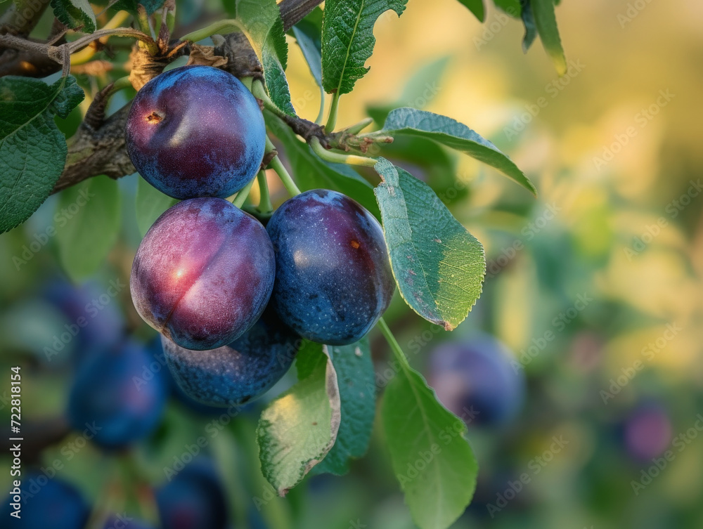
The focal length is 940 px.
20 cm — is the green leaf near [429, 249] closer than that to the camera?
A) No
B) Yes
A)

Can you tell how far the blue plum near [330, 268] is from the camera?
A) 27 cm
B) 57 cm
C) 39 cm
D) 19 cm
A)

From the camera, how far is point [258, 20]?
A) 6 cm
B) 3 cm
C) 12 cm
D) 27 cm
D)

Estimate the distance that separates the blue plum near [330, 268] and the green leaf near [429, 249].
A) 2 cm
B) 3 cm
B)

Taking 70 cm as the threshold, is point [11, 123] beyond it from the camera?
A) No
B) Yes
A)

